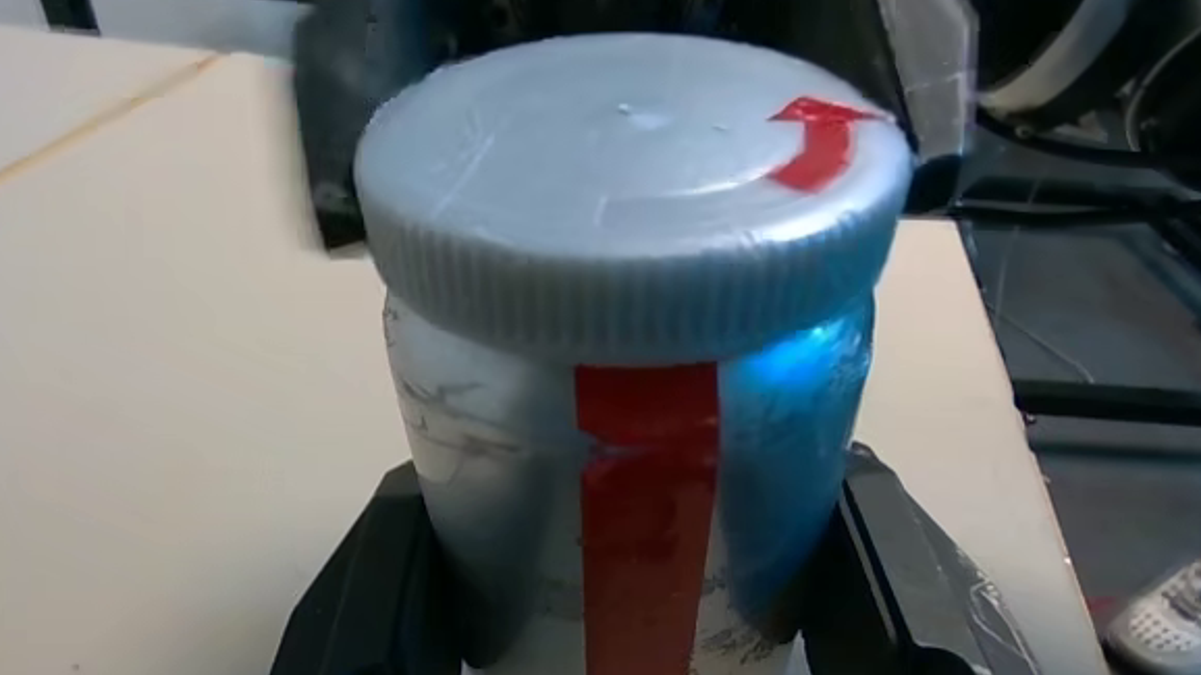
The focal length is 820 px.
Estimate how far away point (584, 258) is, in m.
0.063
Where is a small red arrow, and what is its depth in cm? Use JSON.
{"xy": [828, 123], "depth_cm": 7.5}
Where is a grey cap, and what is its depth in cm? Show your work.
Position in the image: (584, 200)
Endpoints: (360, 199), (902, 199)
Apparent size = 902 − 360 = 542 px
Physical size ≈ 4.7 cm
Depth = focal length × physical size ÷ apparent size = 820 × 4.7 ÷ 542 = 7.1 cm
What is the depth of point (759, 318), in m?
0.066
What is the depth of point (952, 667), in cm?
7.6
